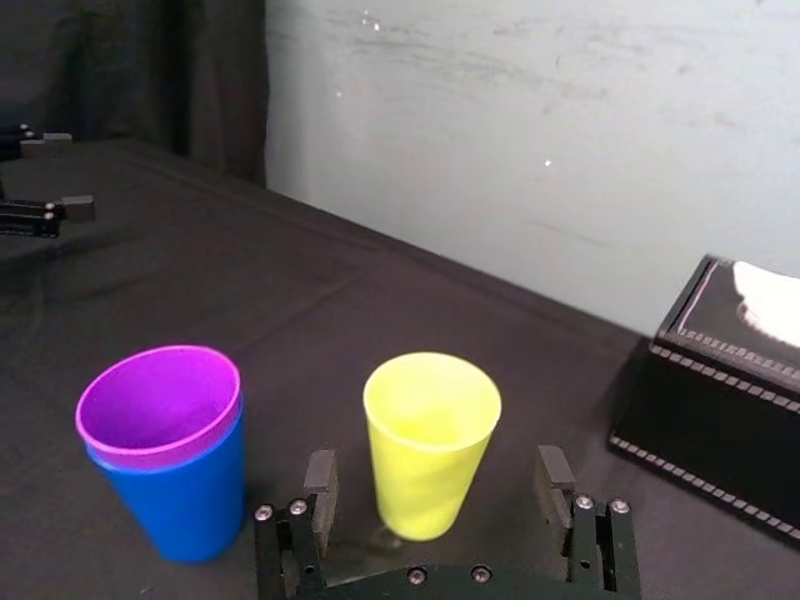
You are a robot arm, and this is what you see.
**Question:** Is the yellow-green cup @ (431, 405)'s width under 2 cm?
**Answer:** No.

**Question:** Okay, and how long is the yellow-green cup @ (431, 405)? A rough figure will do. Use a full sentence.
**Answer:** The maximum extent of the yellow-green cup @ (431, 405) is roughly 9 cm.

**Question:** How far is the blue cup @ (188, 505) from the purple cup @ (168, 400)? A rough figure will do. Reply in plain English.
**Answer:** Straight-line distance, the blue cup @ (188, 505) to the purple cup @ (168, 400): 6 cm.

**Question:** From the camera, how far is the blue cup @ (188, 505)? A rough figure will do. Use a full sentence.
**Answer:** The blue cup @ (188, 505) has a depth from the camera of 21 cm.

